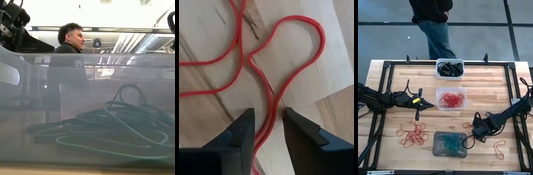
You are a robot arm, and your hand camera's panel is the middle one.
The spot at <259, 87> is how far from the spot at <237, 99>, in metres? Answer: roughly 0.016 m
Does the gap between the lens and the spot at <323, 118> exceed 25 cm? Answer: no
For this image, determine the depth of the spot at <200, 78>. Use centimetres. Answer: roughly 9.5 cm
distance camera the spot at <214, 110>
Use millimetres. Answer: roughly 101 mm
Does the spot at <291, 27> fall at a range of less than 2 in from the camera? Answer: no
